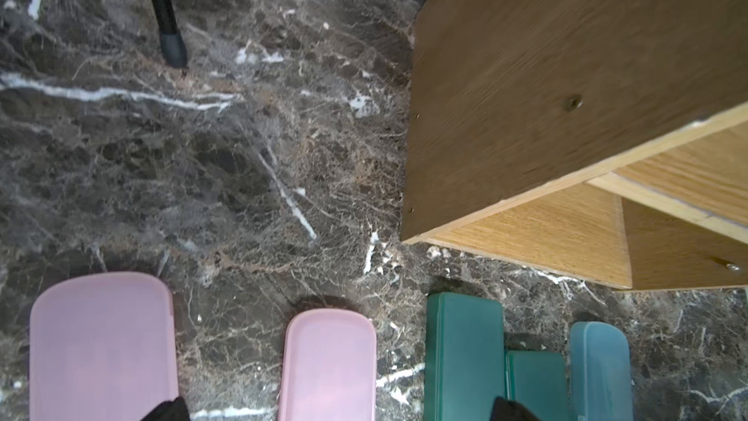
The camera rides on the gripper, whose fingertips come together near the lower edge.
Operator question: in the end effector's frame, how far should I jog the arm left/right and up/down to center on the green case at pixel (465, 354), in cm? 10.5 right, 11.2 down
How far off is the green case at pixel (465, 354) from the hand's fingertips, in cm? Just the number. 20.4
